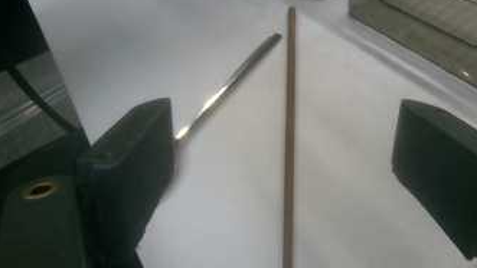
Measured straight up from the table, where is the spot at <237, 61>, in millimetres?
0 mm
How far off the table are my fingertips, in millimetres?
98 mm
